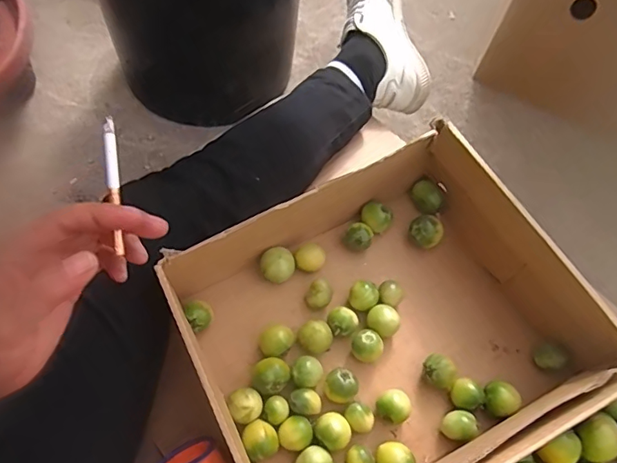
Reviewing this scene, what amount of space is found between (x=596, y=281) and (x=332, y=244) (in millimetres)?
416

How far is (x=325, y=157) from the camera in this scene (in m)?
0.578

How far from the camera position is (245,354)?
1.684 ft

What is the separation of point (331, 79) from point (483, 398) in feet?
1.298

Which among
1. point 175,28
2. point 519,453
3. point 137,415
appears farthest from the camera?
point 175,28

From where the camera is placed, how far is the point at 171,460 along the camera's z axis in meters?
0.446

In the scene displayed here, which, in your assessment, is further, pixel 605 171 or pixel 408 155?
pixel 605 171

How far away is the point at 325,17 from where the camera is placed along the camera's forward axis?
0.881 metres

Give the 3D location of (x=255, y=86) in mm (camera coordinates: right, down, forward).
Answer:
(-80, -209, 747)

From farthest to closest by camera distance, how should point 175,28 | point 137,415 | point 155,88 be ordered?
1. point 155,88
2. point 175,28
3. point 137,415

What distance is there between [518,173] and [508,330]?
320mm

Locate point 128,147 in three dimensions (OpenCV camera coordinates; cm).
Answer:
(-26.4, -12.1, 72.7)

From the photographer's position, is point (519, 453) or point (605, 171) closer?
point (519, 453)

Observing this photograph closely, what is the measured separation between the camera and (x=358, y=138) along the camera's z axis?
2.156 ft

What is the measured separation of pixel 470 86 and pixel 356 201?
0.398 meters

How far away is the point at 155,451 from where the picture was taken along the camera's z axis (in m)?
0.494

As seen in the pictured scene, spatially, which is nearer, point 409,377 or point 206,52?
point 409,377

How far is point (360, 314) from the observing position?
518 millimetres

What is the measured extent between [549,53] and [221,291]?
56.2cm

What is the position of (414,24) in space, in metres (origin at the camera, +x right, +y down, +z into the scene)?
(0.173, -0.340, 0.872)

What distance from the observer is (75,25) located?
81.7 centimetres

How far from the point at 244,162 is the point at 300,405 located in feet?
0.837

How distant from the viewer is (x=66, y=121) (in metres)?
0.732
